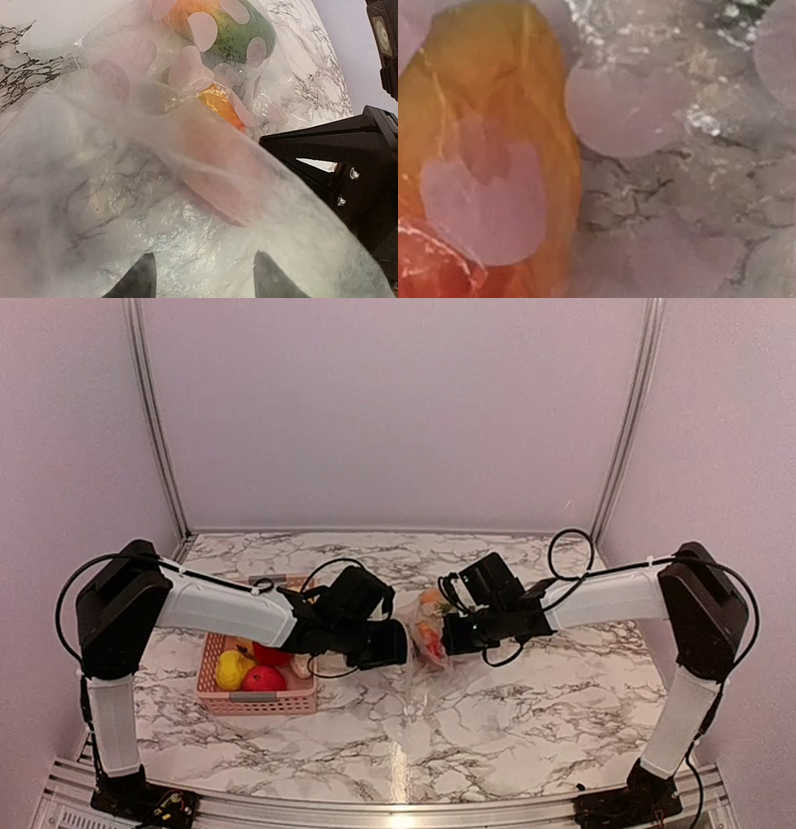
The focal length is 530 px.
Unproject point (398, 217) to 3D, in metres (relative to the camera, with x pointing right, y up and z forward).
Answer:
(-0.033, -0.012, 0.085)

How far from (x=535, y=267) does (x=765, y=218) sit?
2.54 inches

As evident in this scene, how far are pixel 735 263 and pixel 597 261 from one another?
3.6cm

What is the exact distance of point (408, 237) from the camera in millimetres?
85

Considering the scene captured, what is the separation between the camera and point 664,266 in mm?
136

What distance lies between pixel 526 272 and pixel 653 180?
0.051 metres

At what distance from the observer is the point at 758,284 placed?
13.2 centimetres

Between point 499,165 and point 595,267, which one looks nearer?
point 499,165

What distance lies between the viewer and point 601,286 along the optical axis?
138mm

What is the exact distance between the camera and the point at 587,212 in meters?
0.139

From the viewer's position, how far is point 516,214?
0.096m

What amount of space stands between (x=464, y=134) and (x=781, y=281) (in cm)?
9.1

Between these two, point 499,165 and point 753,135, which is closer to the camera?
point 499,165

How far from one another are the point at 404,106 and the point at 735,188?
0.276 feet

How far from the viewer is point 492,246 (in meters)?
0.091

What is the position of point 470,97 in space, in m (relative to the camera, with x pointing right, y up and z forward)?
(-0.022, 0.009, 0.092)

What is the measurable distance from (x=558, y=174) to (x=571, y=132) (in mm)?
11

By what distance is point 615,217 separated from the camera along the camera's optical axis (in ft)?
0.453

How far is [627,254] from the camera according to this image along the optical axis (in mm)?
137

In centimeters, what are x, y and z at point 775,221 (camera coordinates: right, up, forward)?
(4.6, -1.9, 13.2)
